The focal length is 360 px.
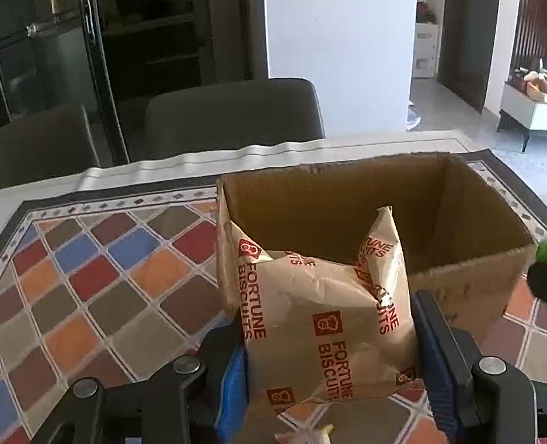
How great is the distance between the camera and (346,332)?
0.295ft

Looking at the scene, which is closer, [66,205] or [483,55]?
[66,205]

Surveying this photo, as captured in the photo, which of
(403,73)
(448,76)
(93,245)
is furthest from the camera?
(448,76)

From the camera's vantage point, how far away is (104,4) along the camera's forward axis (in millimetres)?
2765

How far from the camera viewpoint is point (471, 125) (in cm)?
235.4

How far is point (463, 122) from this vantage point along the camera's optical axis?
2.388 meters

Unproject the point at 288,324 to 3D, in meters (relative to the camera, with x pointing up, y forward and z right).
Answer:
(-0.027, 0.091, 0.003)

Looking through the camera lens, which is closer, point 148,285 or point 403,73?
point 148,285

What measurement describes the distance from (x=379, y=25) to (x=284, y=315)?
1417 millimetres

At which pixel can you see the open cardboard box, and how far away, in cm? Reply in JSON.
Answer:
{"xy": [466, 277], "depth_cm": 21.6}

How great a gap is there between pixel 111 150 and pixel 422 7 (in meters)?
3.180

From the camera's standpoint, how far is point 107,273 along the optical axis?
457 mm

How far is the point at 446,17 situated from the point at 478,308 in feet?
11.655

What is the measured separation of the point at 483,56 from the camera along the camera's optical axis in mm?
2413

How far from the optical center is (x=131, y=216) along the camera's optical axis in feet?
1.816

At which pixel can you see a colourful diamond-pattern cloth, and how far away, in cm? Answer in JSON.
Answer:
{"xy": [69, 312], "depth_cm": 40.5}

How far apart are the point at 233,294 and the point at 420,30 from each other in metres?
3.606

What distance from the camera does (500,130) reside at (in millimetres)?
2233

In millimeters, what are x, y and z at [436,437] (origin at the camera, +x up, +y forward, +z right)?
(-192, 248, 132)
